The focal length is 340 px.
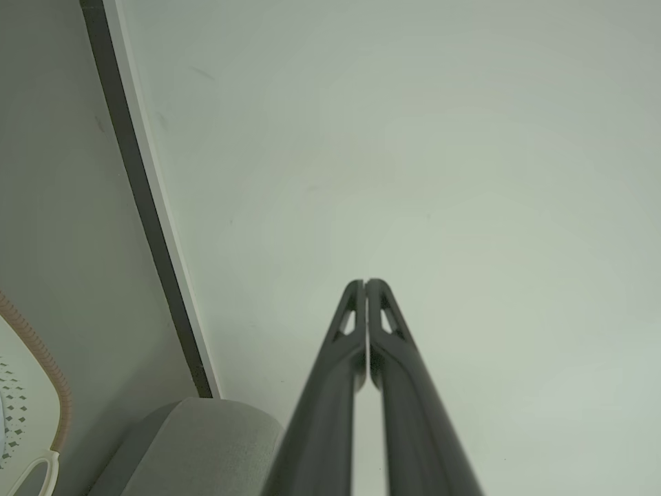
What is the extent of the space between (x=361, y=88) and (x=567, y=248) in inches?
20.70

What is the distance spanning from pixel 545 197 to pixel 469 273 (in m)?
0.213

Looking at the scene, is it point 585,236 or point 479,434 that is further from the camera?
point 479,434

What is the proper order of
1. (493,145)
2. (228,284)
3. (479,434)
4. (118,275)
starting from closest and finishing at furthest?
1. (493,145)
2. (118,275)
3. (228,284)
4. (479,434)

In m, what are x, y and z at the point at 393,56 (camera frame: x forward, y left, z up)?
(0.561, -0.105, 0.319)

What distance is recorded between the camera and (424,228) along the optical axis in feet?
2.238

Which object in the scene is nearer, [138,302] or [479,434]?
[138,302]

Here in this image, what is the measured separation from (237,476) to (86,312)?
0.392 m

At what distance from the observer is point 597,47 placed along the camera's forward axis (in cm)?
50.9

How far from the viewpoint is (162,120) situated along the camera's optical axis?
0.651 m

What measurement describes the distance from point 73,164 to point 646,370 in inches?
52.44

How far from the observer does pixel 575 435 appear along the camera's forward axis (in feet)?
2.933

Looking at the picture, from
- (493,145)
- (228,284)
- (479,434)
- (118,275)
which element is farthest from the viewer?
(479,434)

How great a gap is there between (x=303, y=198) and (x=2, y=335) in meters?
0.478

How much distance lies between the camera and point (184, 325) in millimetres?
860

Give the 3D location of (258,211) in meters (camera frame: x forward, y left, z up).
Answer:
(0.710, 0.146, 0.074)

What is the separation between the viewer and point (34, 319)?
511 millimetres

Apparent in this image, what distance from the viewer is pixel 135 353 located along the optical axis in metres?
0.726

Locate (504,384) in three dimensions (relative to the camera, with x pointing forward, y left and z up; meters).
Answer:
(0.838, -0.463, -0.365)

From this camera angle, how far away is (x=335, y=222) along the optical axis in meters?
0.699

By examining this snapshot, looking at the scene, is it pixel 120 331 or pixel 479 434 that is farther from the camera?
pixel 479 434

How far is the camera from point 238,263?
2.526 ft

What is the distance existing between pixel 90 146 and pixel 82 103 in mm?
70
